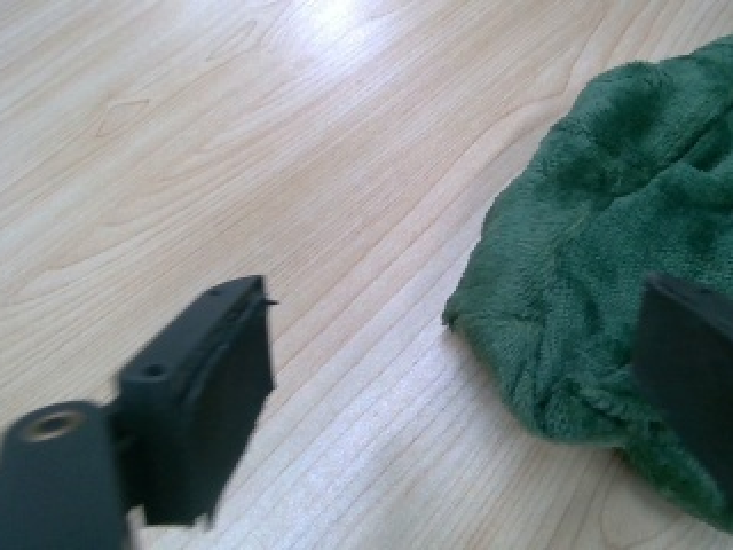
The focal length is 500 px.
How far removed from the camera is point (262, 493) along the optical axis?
0.175m

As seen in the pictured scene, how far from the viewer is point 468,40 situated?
0.250 m

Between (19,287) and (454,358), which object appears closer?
(454,358)

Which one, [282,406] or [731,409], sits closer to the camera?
[731,409]

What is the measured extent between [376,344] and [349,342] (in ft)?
0.035

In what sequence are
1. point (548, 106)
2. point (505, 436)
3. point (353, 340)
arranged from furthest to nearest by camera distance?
point (548, 106)
point (353, 340)
point (505, 436)

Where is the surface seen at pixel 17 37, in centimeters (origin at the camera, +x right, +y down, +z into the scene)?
(-20.3, -13.8, 30.3)

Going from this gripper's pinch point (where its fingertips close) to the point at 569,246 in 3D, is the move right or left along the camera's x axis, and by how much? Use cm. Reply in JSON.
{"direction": "right", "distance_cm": 4.3}

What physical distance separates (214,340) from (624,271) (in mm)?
116

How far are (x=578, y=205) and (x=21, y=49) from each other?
320mm

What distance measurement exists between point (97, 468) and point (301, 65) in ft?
0.789

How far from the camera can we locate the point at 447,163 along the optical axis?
0.722 ft

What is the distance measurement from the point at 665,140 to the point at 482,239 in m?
0.067

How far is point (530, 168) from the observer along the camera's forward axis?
0.169 meters

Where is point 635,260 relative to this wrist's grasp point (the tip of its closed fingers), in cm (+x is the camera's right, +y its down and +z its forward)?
(6.0, -1.2, 2.5)

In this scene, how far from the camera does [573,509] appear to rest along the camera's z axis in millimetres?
156

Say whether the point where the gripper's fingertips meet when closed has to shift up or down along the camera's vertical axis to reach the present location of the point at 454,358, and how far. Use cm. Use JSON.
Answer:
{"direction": "down", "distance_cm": 2.4}

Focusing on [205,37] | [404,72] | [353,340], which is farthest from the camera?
[205,37]

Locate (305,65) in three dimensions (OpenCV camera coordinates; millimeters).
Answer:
(-31, -108, 259)

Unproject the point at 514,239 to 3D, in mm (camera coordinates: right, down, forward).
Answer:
(47, -11, 156)

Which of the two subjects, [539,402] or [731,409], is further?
[539,402]

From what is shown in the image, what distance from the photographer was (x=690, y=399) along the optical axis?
7.9cm

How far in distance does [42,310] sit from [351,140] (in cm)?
15.3

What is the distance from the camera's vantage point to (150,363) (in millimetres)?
68

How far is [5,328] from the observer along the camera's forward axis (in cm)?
22.1

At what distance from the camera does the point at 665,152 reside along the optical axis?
0.154 metres

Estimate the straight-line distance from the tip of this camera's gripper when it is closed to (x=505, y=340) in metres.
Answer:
0.043
